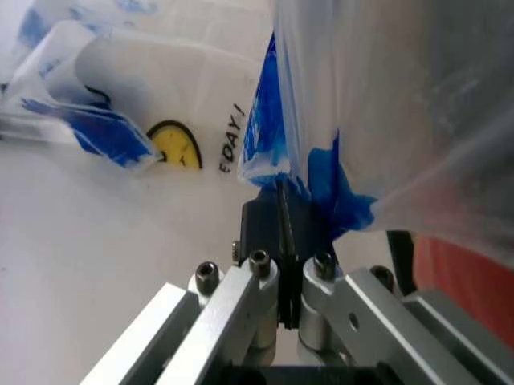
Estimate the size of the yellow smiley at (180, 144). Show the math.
Real span: about 4.0 cm
Edges: (163, 155), (193, 137)
Apparent span = sqrt((193 - 163)^2 + (155 - 137)^2) = 35 px
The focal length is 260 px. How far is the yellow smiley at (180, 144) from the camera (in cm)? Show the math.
Distance = focal length * real span / apparent span = 260 * 4.0 / 35 = 29.7 cm
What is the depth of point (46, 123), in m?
0.275
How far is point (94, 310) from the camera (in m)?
0.260
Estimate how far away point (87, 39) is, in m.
0.203
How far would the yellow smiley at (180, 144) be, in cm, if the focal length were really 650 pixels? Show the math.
Distance = focal length * real span / apparent span = 650 * 4.0 / 35 = 74.3 cm
